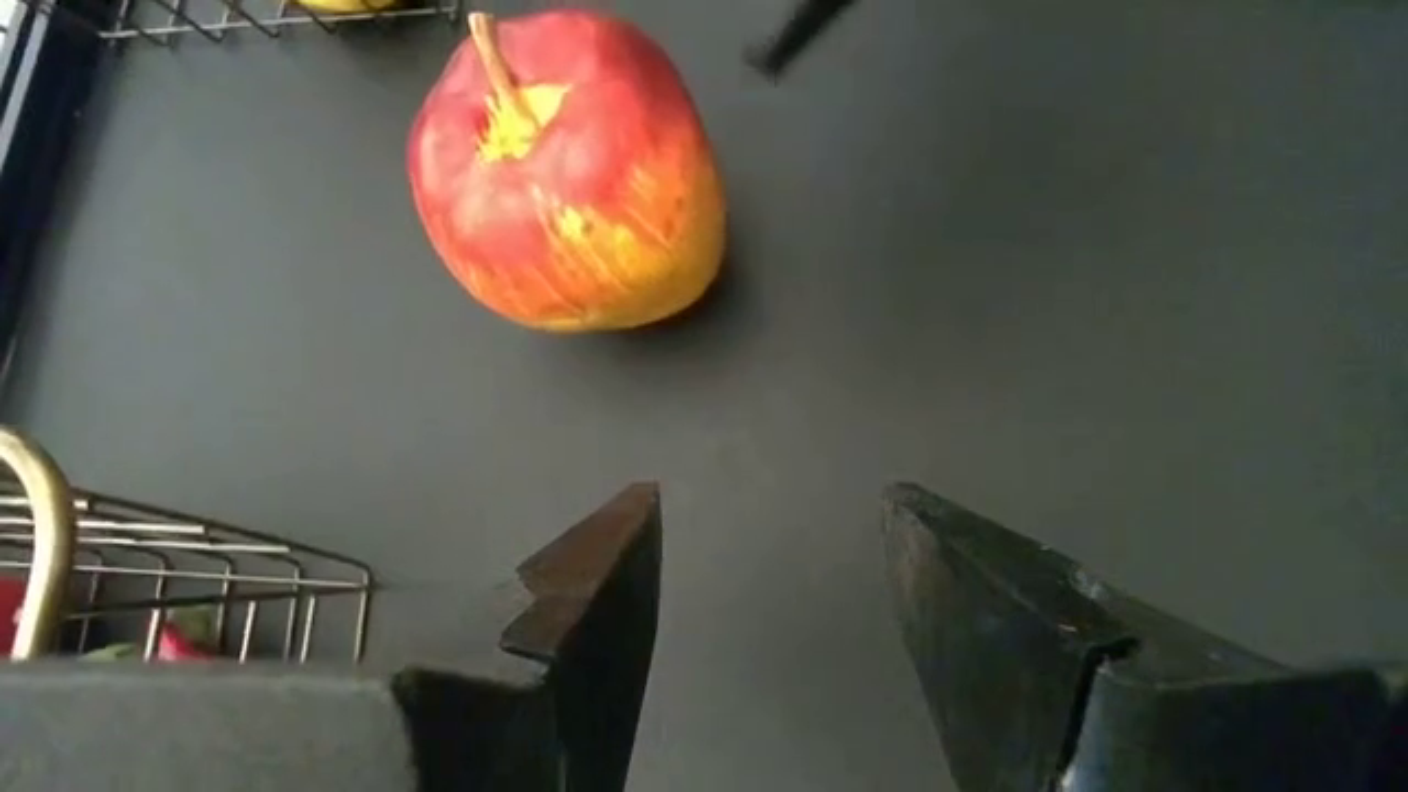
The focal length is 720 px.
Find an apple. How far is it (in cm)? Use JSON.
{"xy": [559, 152], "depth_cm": 15.2}
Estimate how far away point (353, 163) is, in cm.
26.3
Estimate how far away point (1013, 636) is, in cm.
6.6
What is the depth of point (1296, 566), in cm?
18.2
